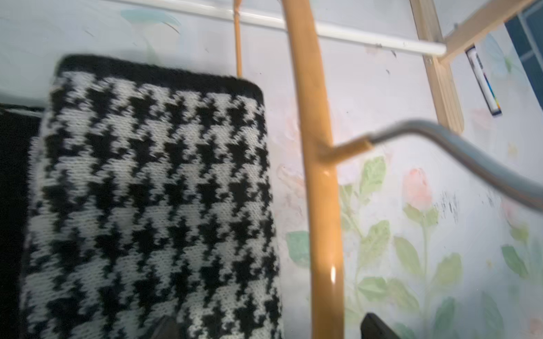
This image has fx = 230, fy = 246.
(1) Which is further into the scene, the surface at column 11, row 13 or the surface at column 231, row 322? Use a full sentence.
Solution: Looking at the surface at column 11, row 13 and the surface at column 231, row 322, the one further back is the surface at column 11, row 13.
(2) From the camera, how far is the surface at column 236, row 158? Report lengths in centimeters. Use a full sentence.
Solution: The camera is separated from the surface at column 236, row 158 by 16.7 centimeters.
(3) Need the closer of the surface at column 376, row 198 and the surface at column 142, row 172 to the camera. Use a full sentence.
Solution: Checking the surface at column 376, row 198 against the surface at column 142, row 172, the one with less depth is the surface at column 142, row 172.
(4) how far the surface at column 376, row 198 from the surface at column 11, row 13
Report lengths in centimeters. Use a full sentence.
Solution: Measured in 3D, the distance from the surface at column 376, row 198 to the surface at column 11, row 13 is 37.0 centimeters.
